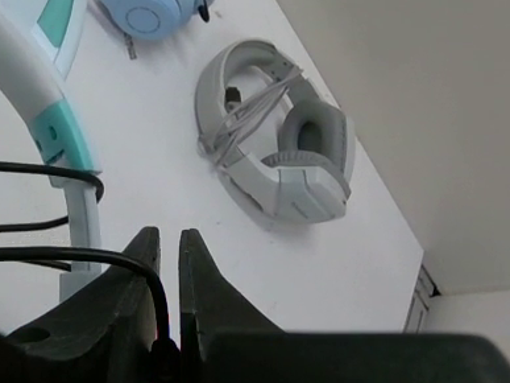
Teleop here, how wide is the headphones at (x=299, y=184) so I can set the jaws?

The width of the headphones at (x=299, y=184) is 0.216 m.

